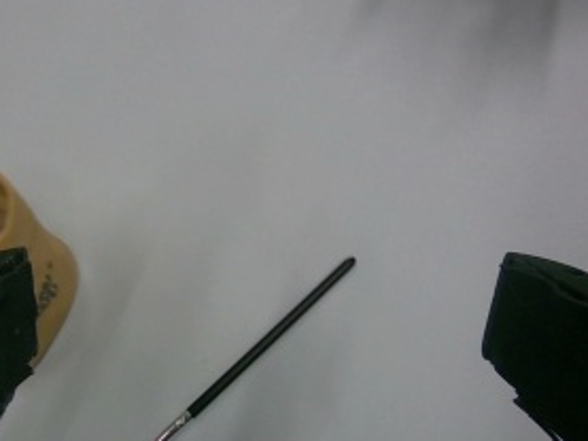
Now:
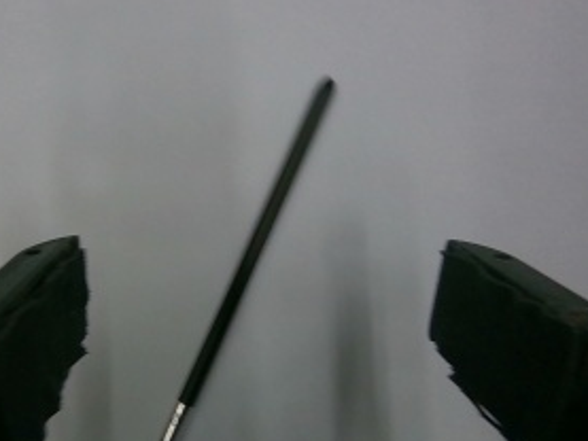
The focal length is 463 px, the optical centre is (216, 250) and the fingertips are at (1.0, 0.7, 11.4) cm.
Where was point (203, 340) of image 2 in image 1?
[226, 371]
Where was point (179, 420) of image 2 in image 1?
[180, 425]
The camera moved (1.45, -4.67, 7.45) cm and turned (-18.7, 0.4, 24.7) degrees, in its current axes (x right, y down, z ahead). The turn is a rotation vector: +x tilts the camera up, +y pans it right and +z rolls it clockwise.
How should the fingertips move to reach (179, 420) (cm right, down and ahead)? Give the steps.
Same point in image 1: (180, 425)
Lens distortion: small
Without the rotation = (180, 425) rotated by (18.7, -0.4, -24.7) degrees = (220, 270)
Parallax in y = 270 − 420 = -150 px
Pixels from centre = 270 − 250 = 20 px
Depth = (focal length × move down − pixels from centre × move ahead) ÷ parallax = (463 × (-4.67) − 20 × 7.45) ÷ (-150) = (-2162.21 − 149) ÷ (-150) = -2311.21 ÷ (-150) = 15.4 cm
Right of the camera = (x − centre x) × depth ÷ focal length = (179 − 216) × 15.4 ÷ 463 = -1.2 cm
Down from the camera = (y − centre y) × depth ÷ focal length = (420 − 250) × 15.4 ÷ 463 = 5.7 cm
Offset = (right, down, depth) − fingertips = (-1.2, 5.7, 15.4) − (1.0, 0.7, 11.4) = (-2.2, 5.0, 4.0) cm
Between the fingers? no
